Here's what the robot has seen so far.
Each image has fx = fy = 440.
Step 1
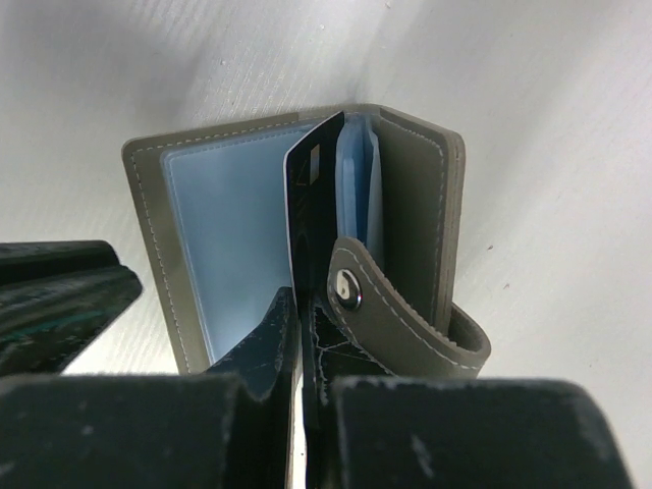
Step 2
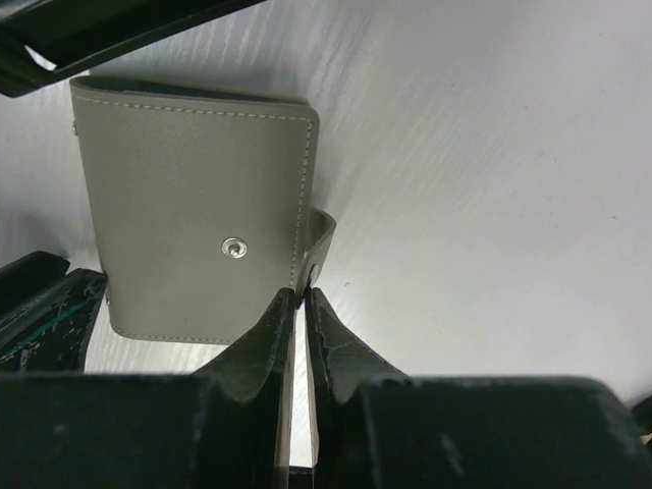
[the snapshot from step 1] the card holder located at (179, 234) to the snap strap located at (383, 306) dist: 4.0 in
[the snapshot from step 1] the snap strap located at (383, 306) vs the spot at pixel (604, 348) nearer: the snap strap located at (383, 306)
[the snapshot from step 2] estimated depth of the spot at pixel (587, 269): 9.1 in
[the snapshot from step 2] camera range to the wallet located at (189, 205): 5.7 in
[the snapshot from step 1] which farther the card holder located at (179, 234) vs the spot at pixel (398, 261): the card holder located at (179, 234)
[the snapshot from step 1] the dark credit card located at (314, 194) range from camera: 5.4 in
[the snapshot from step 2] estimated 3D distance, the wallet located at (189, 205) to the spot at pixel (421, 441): 5.0 in
